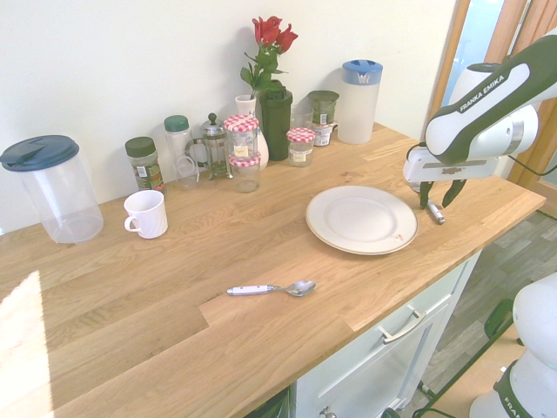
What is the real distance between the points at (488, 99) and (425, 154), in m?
0.243
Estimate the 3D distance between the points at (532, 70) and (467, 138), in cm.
12.6
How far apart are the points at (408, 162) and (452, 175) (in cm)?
10.6
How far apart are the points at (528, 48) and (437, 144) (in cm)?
18.2
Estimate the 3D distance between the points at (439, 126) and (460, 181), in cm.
27.0
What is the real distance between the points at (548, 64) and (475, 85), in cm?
20.6
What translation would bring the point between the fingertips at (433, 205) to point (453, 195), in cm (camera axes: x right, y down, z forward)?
3.0, -2.4, -3.7
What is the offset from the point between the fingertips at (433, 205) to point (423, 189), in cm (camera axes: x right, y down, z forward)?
-4.8, -3.8, -5.1
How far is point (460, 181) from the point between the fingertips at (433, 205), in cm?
9.2
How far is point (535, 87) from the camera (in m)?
0.417
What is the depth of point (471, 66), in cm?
60.6
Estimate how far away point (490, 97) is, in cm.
47.4
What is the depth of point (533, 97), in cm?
43.2
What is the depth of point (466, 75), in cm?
60.7
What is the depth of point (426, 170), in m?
0.742
